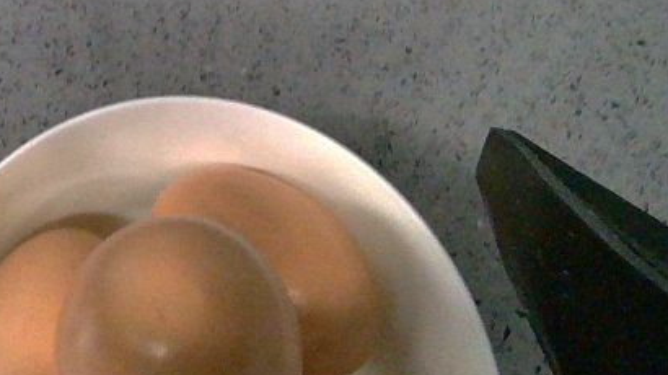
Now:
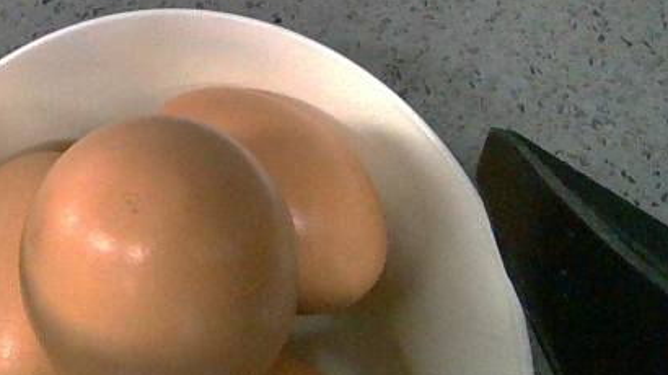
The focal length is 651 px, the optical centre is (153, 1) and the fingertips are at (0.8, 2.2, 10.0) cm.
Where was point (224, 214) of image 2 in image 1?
[238, 321]
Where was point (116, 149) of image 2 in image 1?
[140, 256]
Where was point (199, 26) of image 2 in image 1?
[205, 113]
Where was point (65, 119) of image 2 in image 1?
[77, 197]
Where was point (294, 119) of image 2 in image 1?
[294, 204]
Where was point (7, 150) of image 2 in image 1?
[23, 230]
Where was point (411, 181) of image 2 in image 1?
[400, 257]
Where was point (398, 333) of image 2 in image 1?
out of view
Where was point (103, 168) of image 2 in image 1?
[130, 275]
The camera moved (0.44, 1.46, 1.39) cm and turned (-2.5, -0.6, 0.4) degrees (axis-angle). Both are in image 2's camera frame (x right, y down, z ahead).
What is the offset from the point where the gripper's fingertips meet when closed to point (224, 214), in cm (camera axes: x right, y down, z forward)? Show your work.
Same point in image 1: (238, 321)
Lens distortion: small
With the camera's turn undone = (238, 321) rotated by (2.5, 0.6, -0.4) degrees = (245, 286)
Disparity in y = 286 − 214 = 72 px
Pixels from centre = 286 − 1 = 285 px
Depth = (focal length × move down − pixels from centre × move ahead) / disparity = (651 × 1.46 − 285 × 1.39) / 72 = (950.46 − 396.15) / 72 = 554.31 / 72 = 7.7 cm
Right of the camera = (x − centre x) × depth / focal length = (224 − 153) × 7.7 / 651 = 0.8 cm
Down from the camera = (y − centre y) × depth / focal length = (214 − 1) × 7.7 / 651 = 2.5 cm
From the fingertips = (right, down, depth) − fingertips = (0.8, 2.5, 7.7) − (0.8, 2.2, 10.0) = (0.0, 0.3, -2.3) cm
Between the fingers? yes
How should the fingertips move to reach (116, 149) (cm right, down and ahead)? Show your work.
Same point in image 1: (140, 256)
Lens distortion: small
With the camera's turn undone = (140, 256) rotated by (2.5, 0.6, -0.4) degrees = (149, 224)
Disparity in y = 224 − 149 = 75 px
Pixels from centre = 224 − 1 = 223 px
Depth = (focal length × move down − pixels from centre × move ahead) / disparity = (651 × 1.46 − 223 × 1.39) / 75 = (950.46 − 309.97) / 75 = 640.49 / 75 = 8.5 cm
Right of the camera = (x − centre x) × depth / focal length = (116 − 153) × 8.5 / 651 = -0.5 cm
Down from the camera = (y − centre y) × depth / focal length = (149 − 1) × 8.5 / 651 = 1.9 cm
From the fingertips = (right, down, depth) − fingertips = (-0.5, 1.9, 8.5) − (0.8, 2.2, 10.0) = (-1.3, -0.3, -1.5) cm
Between the fingers? maybe
